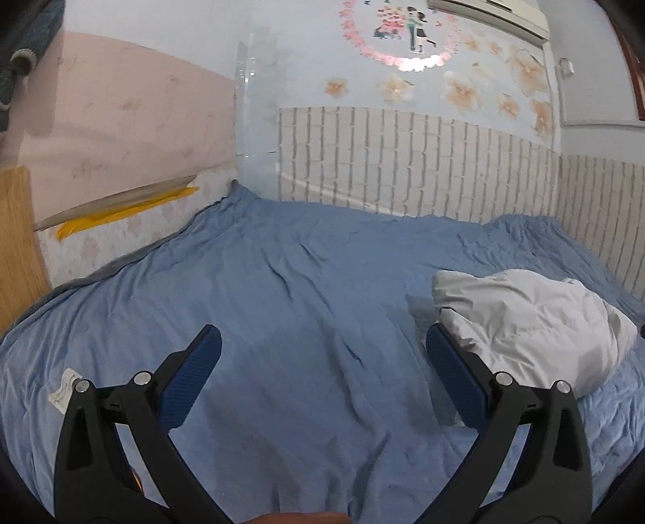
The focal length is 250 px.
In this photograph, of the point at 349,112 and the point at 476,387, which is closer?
the point at 476,387

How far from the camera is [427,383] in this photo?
342 millimetres

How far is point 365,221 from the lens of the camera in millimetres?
1149

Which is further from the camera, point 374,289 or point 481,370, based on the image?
point 374,289

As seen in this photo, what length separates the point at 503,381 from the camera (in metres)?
0.06

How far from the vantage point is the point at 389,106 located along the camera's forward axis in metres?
1.15

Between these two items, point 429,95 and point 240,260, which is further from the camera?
point 429,95

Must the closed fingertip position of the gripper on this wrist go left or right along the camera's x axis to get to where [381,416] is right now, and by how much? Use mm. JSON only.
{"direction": "right", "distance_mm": 77}

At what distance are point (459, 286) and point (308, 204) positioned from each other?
105.2 centimetres

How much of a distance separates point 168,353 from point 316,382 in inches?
10.02

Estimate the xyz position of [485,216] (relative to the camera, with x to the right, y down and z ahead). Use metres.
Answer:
(0.991, -0.274, 1.287)

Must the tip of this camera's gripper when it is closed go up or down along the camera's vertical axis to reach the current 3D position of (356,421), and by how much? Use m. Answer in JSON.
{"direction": "down", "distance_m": 0.173}

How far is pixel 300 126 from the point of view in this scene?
4.146 feet

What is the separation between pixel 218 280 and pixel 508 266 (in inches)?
38.77

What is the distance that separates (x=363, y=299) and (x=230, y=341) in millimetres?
306

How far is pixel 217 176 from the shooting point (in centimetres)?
114.8

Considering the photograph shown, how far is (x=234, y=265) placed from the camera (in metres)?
0.69

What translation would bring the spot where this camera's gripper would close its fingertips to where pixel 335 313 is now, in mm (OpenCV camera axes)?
(23, 72, 371)

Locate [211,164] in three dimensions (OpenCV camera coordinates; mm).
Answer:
(-550, -471, 1058)

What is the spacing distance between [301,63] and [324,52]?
153 mm

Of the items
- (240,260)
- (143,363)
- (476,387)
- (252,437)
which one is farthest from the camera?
(240,260)

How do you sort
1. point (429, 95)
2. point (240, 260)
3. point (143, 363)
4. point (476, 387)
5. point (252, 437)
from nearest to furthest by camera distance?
point (476, 387) < point (252, 437) < point (143, 363) < point (240, 260) < point (429, 95)

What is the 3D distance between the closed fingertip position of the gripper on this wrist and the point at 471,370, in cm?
7.9

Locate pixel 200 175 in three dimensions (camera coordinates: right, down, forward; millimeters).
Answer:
(-569, -392, 1000)

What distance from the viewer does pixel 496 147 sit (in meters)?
1.12

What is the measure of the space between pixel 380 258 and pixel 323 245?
0.20 metres

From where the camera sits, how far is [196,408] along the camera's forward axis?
0.26 m
